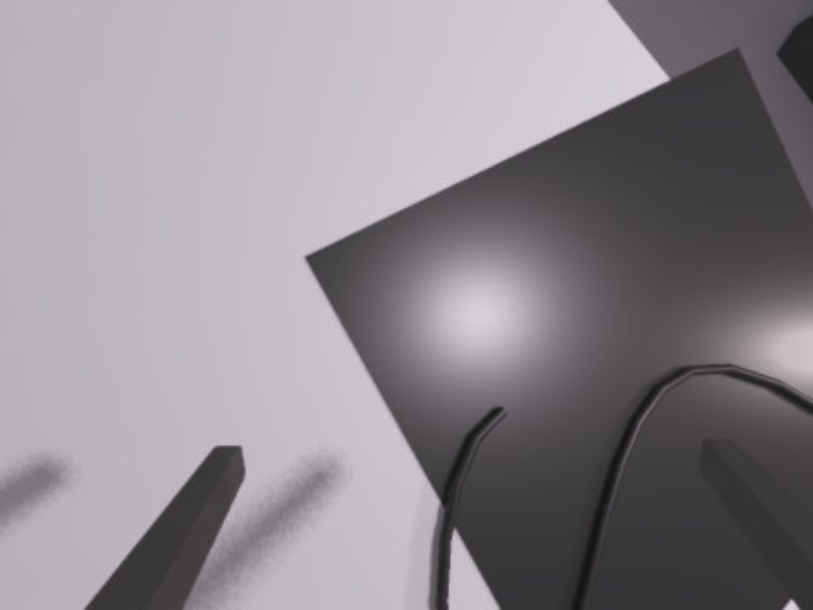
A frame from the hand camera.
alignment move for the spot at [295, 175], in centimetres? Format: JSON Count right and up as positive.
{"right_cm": -6.5, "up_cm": 4.8}

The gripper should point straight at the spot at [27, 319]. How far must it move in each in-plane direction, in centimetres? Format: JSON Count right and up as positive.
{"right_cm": -14.6, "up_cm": 0.8}

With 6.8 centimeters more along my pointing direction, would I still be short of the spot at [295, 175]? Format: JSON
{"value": true}

